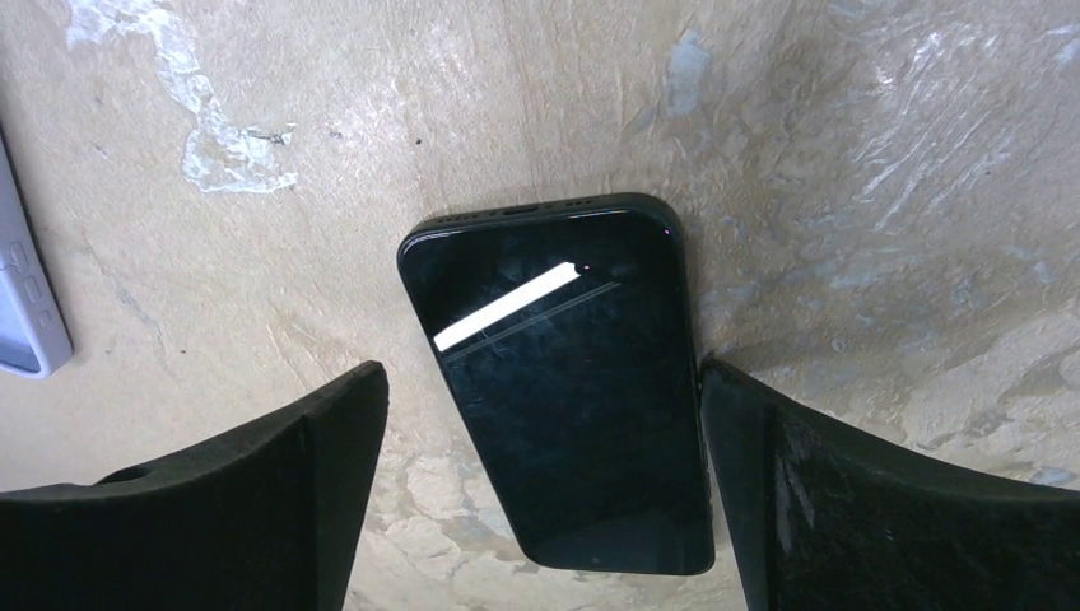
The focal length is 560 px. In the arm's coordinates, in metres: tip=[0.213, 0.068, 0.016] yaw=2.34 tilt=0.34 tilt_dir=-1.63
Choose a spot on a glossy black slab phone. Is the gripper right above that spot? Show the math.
Glossy black slab phone: at (561, 406)
Spot straight below the gripper: (544, 369)
Offset right in the picture: about 0.004 m
Offset up in the picture: about -0.014 m
Picture right, in the arm's axes = (cos(yaw), sin(yaw)) = (cos(2.34), sin(2.34)) = (-0.696, 0.718)
Picture up, in the arm's axes = (-sin(yaw), cos(yaw)) = (-0.718, -0.696)
Move = offset right * picture right + offset up * picture up = 0.004 * (-0.696, 0.718) + (-0.014) * (-0.718, -0.696) = (0.007, 0.013) m
New position = tip + move = (0.213, 0.068) + (0.007, 0.013) = (0.220, 0.081) m
Distance to move = sqrt(0.007^2 + 0.013^2) = 0.015 m
Lined up (within 0.02 m)? 0.015 < 0.02, so yes
